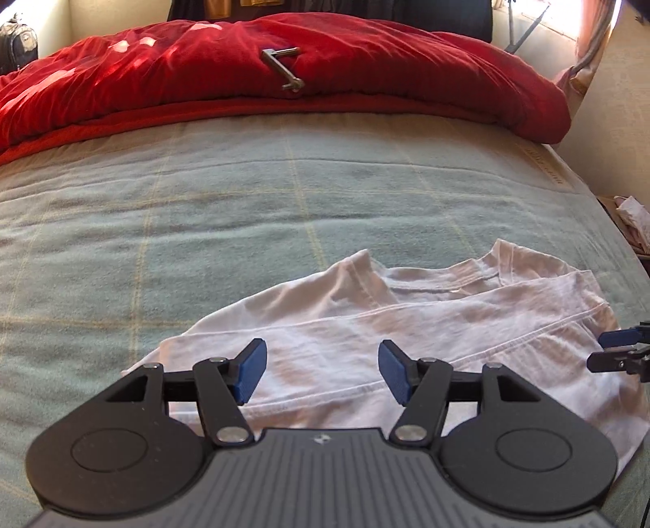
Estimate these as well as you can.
Is distance camera to the spot at pixel column 256, row 327 smaller than 10 centimetres? No
Is distance camera to the red duvet at column 284, row 73 smaller than 20 centimetres? No
Is distance camera to the spot at pixel column 338, row 383 smaller than 8 centimetres? No
Is distance camera to the spot at pixel column 145, row 352 smaller than 9 centimetres? No
Is distance camera to the spot at pixel column 419, row 256 smaller than 10 centimetres? No
Is distance camera to the spot at pixel column 254, row 129 smaller than 70 centimetres? Yes
